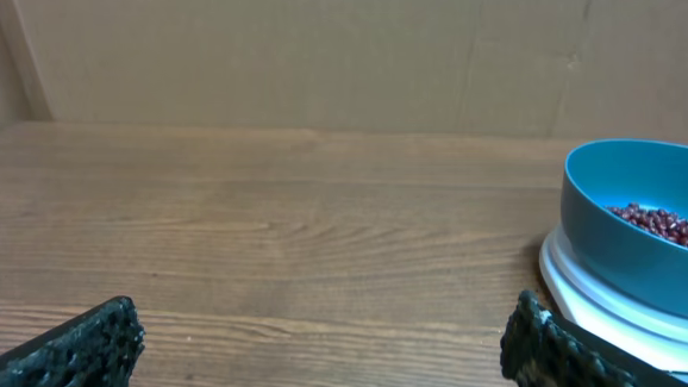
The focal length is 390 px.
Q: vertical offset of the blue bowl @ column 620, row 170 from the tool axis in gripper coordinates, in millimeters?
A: Down 72 millimeters
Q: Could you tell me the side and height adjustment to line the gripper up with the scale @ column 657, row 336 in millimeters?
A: Right 220 millimeters, down 133 millimeters
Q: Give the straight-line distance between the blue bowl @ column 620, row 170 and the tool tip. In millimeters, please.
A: 369 millimeters
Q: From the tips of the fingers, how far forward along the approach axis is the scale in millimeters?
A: 114 millimeters
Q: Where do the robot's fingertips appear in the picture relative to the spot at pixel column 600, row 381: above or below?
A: Above
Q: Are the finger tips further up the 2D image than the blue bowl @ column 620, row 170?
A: No
